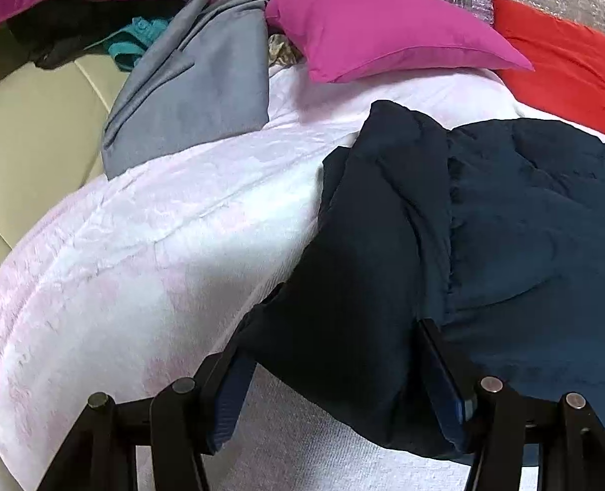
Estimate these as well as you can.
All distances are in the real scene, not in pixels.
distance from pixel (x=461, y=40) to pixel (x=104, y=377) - 54.9 centimetres.
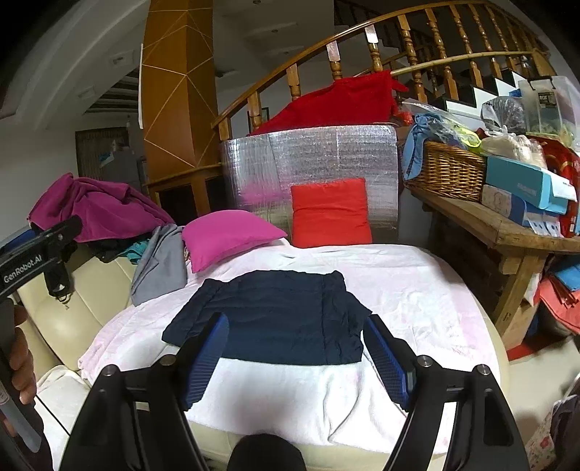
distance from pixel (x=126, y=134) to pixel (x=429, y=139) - 544.9 centimetres.
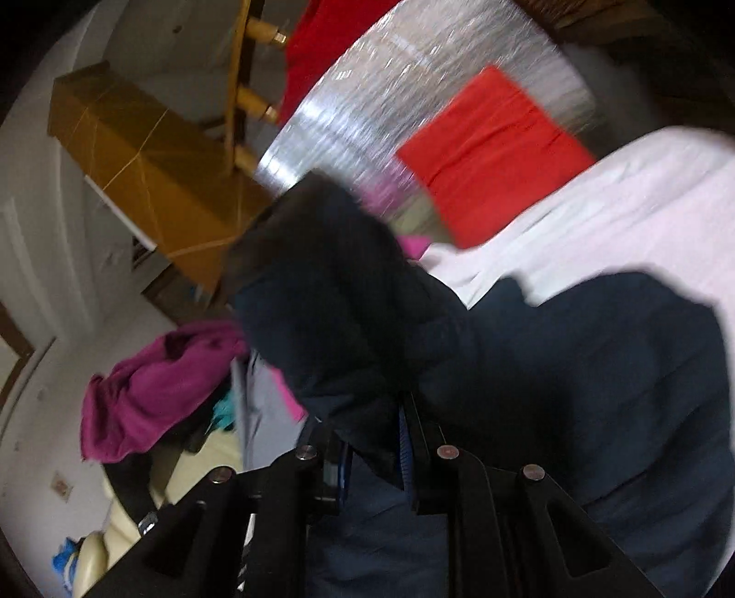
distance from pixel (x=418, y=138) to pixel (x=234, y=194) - 66.2 centimetres.
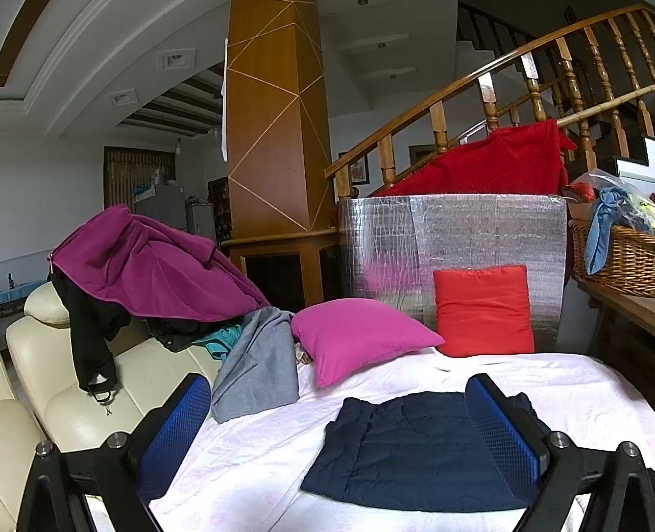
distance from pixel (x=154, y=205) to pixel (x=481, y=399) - 463.6 centimetres.
